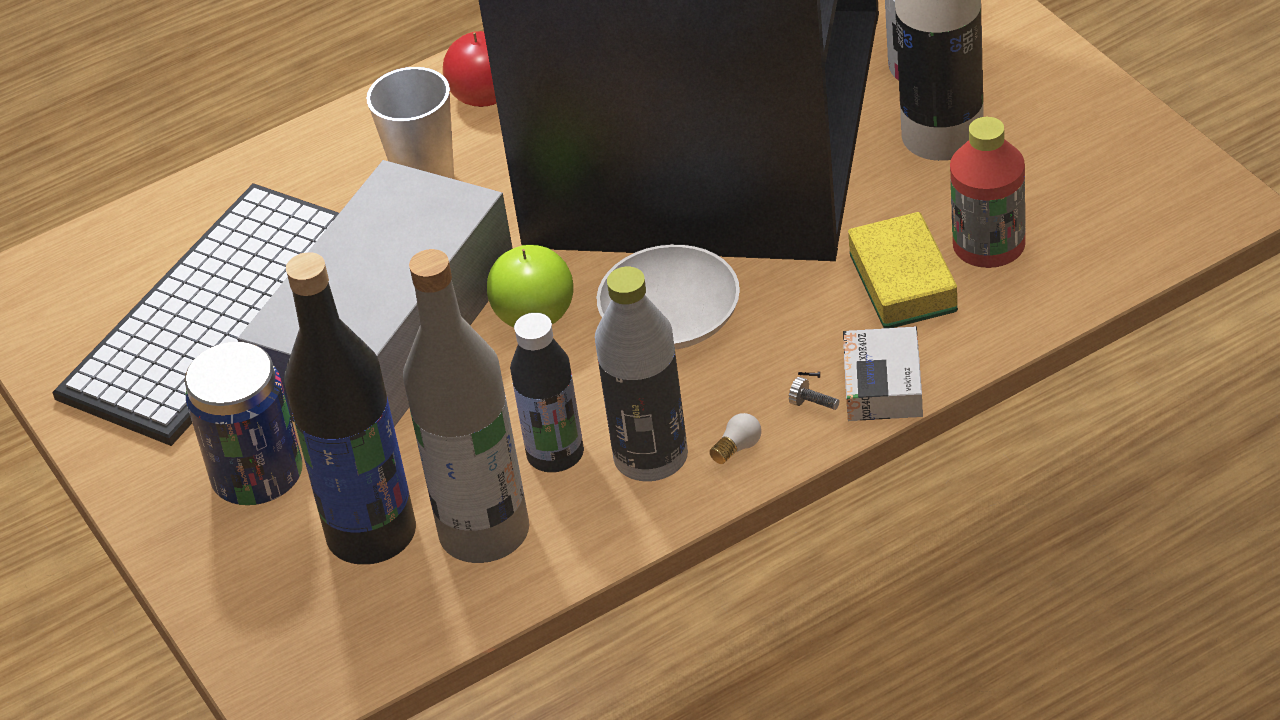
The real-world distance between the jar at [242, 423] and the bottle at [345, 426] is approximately 0.14 metres.
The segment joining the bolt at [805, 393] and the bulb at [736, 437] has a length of 0.08 metres.
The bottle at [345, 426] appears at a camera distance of 2.29 metres.
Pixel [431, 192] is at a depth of 2.58 metres.
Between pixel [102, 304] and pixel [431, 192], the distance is 0.33 metres.
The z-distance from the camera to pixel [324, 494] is 2.35 metres.
